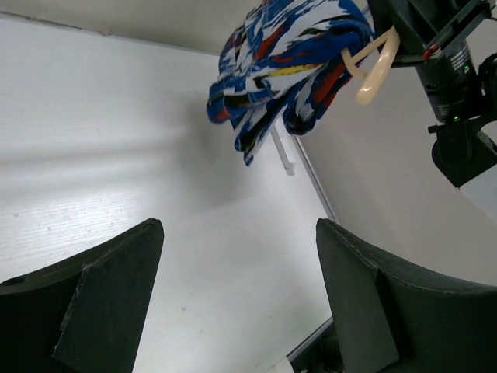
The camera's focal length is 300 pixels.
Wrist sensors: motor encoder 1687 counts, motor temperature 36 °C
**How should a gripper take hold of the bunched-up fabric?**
Pinch a fold gently, without tugging

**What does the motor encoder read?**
The motor encoder reads 1687 counts.

**how much to nudge the hand left or right for the spot seen at [287, 62]**
Right: 2.2in.

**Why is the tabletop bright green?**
The tabletop isn't green; it is white.

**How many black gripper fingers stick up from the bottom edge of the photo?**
Two fingers

